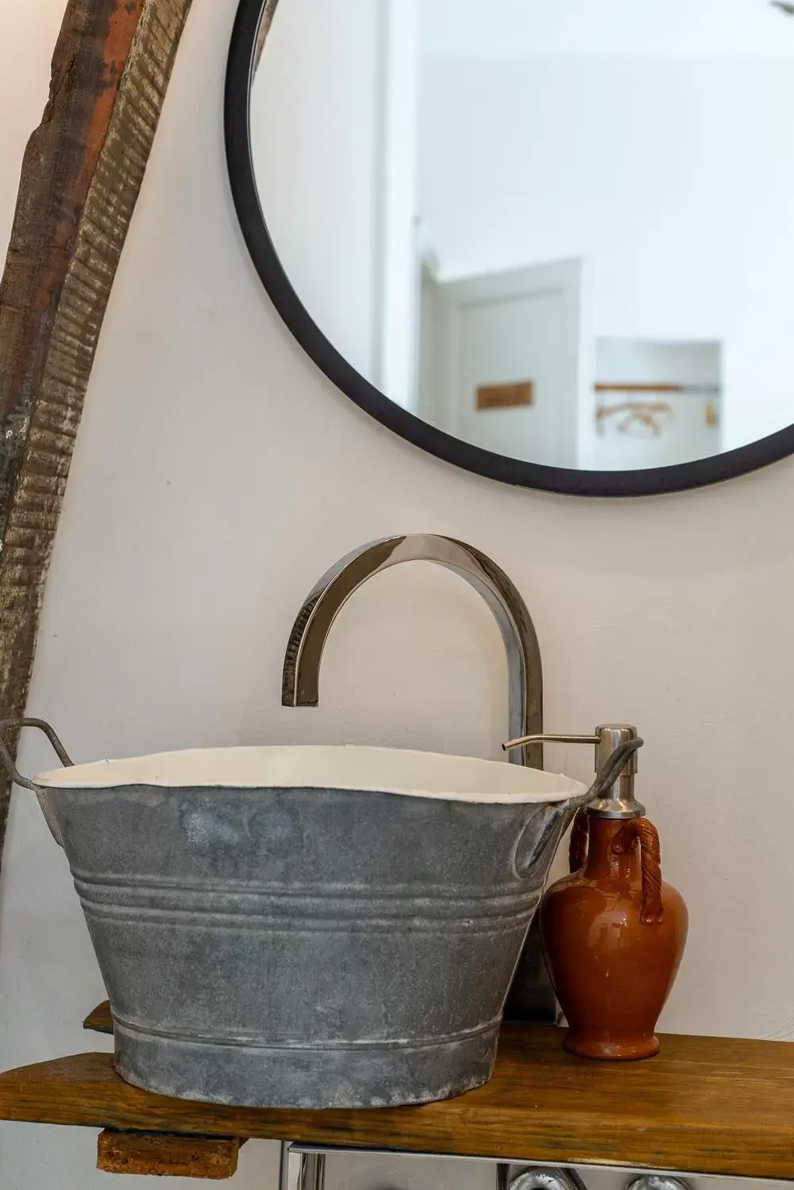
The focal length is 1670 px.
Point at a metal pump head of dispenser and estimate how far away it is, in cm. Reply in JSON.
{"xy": [605, 751], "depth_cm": 109.2}
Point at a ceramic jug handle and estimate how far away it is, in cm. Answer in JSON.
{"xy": [646, 861], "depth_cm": 104.6}
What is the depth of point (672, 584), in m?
1.204
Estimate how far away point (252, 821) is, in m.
0.937
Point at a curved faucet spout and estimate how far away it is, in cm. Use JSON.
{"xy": [443, 557], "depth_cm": 113.2}
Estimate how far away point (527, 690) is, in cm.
115.6
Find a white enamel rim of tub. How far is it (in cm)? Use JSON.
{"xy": [325, 773], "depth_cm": 115.0}
